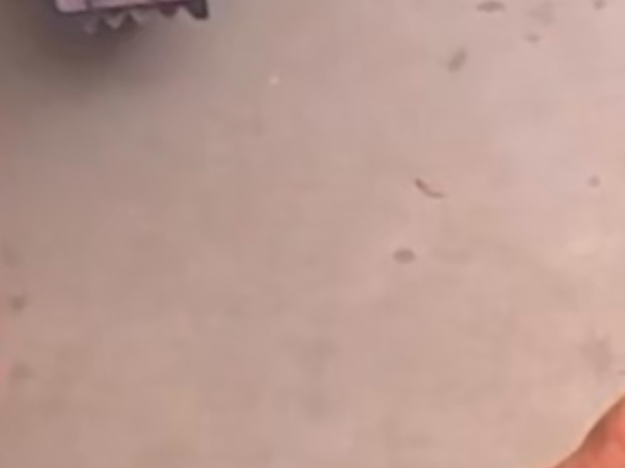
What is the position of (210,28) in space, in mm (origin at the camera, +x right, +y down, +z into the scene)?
(-157, -318, 2057)

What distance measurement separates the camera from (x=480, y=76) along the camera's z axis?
2.026 meters

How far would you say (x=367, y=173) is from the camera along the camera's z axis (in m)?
1.877

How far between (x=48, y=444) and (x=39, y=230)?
1.103 feet

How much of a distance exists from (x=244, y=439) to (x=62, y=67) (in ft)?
2.444

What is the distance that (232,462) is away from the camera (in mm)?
1584

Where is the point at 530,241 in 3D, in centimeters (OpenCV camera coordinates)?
(30.0, 1.1, 181.7)

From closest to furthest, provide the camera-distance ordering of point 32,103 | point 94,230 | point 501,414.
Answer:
point 501,414 < point 94,230 < point 32,103

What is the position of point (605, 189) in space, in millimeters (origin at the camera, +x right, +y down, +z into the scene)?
(418, -63, 1871)

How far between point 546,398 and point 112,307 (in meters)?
0.566

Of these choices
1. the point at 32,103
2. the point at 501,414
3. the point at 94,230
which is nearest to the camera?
the point at 501,414

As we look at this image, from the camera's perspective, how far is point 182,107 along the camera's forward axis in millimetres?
1982

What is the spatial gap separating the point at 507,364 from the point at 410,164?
1.157ft

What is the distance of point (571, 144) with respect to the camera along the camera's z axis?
1.921m

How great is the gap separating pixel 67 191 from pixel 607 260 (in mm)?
756

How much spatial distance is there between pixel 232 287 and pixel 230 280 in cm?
1.0

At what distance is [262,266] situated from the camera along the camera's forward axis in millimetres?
1768

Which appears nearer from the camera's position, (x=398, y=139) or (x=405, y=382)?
(x=405, y=382)

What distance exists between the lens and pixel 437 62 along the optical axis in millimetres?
2036

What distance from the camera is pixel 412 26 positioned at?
6.807ft

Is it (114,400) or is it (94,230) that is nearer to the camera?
(114,400)

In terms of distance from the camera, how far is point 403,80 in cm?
200.7

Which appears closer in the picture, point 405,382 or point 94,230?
point 405,382
